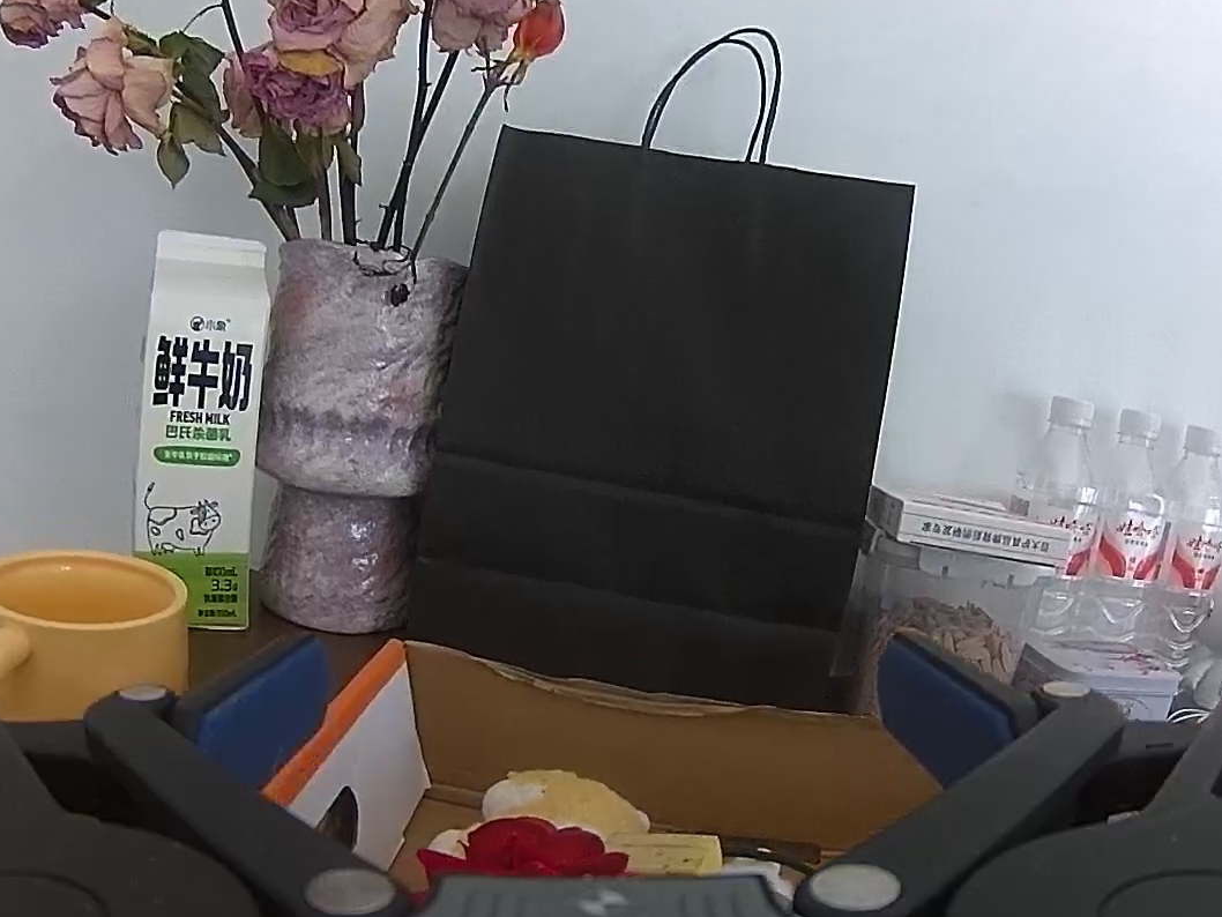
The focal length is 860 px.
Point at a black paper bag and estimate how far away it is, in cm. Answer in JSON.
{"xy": [657, 434], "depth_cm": 49.2}
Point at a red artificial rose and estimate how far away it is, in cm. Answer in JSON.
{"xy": [509, 847], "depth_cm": 17.5}
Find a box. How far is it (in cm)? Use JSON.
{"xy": [208, 310], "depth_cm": 45.1}
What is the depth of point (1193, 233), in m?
0.558
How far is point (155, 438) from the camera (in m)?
0.444
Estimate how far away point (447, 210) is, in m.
0.578
